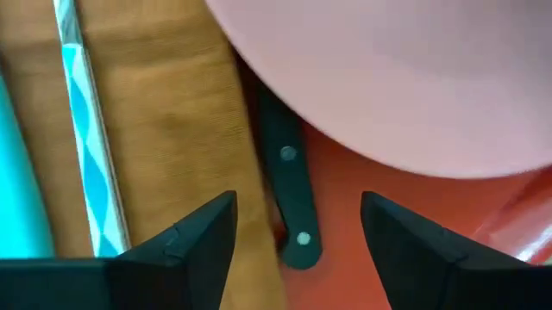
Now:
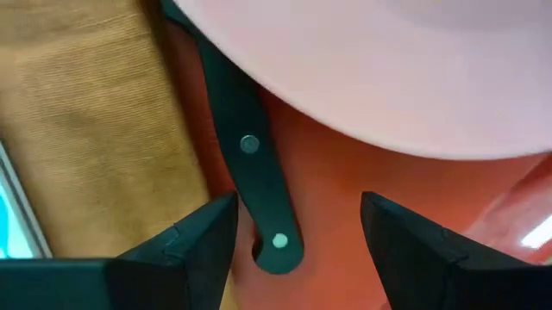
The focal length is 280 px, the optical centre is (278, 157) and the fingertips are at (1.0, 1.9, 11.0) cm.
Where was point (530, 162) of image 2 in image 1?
[521, 181]
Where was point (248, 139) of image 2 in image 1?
[288, 149]
